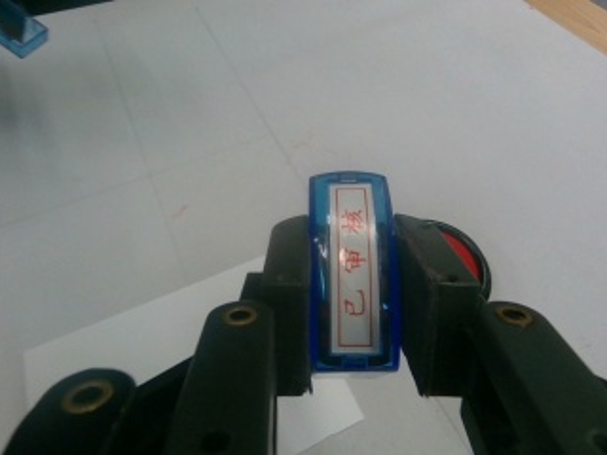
> Depth reading at pixel (262,46), in mm? Answer in JSON.
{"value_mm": 368}
> How far is pixel (118,256) from me, looking through this camera, in mm? Answer in JSON.
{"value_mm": 251}
> quick check: pixel (139,27) or pixel (496,262) closer to cam? Answer in JSON.
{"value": "pixel (496,262)"}
> For the log: distance between pixel (329,74) and pixel (86,116), in mm? Answer in JSON.
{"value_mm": 196}
> how far away is pixel (86,116) from the camera in this shot
(Unit: mm) Answer in JSON.
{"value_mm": 322}
> Quick one: depth of pixel (203,109), in mm? Answer in JSON.
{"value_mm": 323}
> Looking at this photo, what's the depth of pixel (329,74), in mm? Answer in JSON.
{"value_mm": 343}
